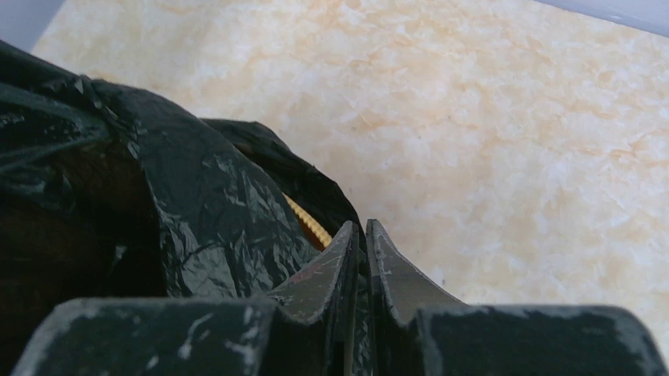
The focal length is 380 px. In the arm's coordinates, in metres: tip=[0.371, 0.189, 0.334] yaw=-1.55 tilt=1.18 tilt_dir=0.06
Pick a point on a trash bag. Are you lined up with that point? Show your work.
Trash bag: pixel (205, 234)
Where the gripper would land if lowered straight down: (395, 273)
Gap right in the picture ≈ -0.071 m
Gap up in the picture ≈ 0.000 m
Picture right, in the arm's axes = (cos(yaw), sin(yaw)) = (cos(-1.55), sin(-1.55)) = (0.021, -1.000)
Picture up, in the arm's axes = (-sin(yaw), cos(yaw)) = (1.000, 0.021)
Move = gap right × picture right + gap up × picture up = -0.071 × (0.021, -1.000) + 0.000 × (1.000, 0.021) = (-0.001, 0.071) m
Target = tip + move = (0.371, 0.189) + (-0.001, 0.071) = (0.370, 0.260) m
Length of the move = √((-0.001)² + 0.071²) = 0.071 m
Lined up (within 0.02 m)? 0.071 ≥ 0.02, so no
